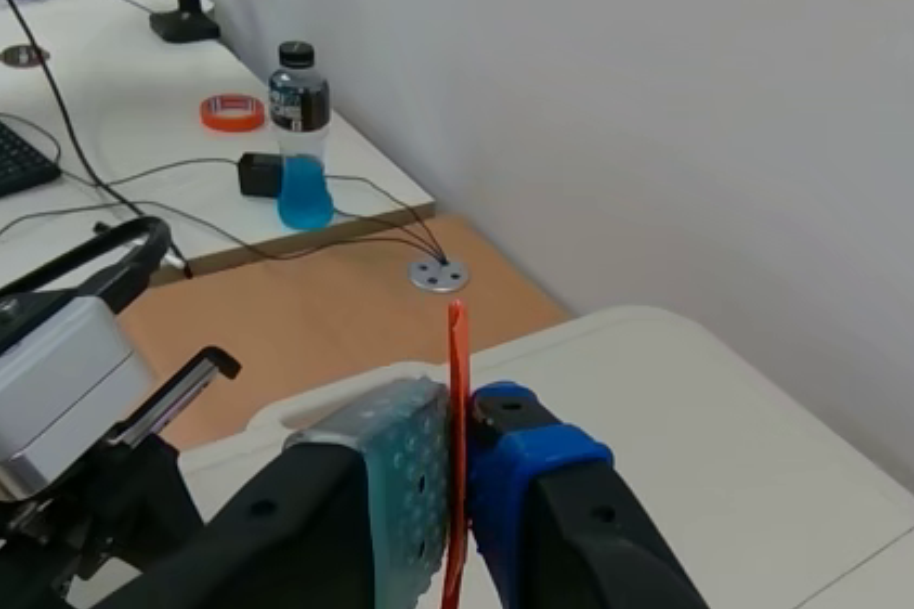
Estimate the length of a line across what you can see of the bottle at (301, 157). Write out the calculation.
Actual span ~ 22.7 cm
Edges: (297, 41), (304, 228)
Apparent span = sqrt((304 - 297)**2 + (228 - 41)**2) = 187 px
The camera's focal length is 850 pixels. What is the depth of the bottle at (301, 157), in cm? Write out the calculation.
Distance from the camera = focal length * actual span / apparent span = 850 * 22.7 / 187 = 103.2 cm
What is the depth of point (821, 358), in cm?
75.6
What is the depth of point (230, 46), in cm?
161.9
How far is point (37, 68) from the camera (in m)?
1.32
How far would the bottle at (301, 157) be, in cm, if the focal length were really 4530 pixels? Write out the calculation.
Distance from the camera = focal length * actual span / apparent span = 4530 * 22.7 / 187 = 549.9 cm
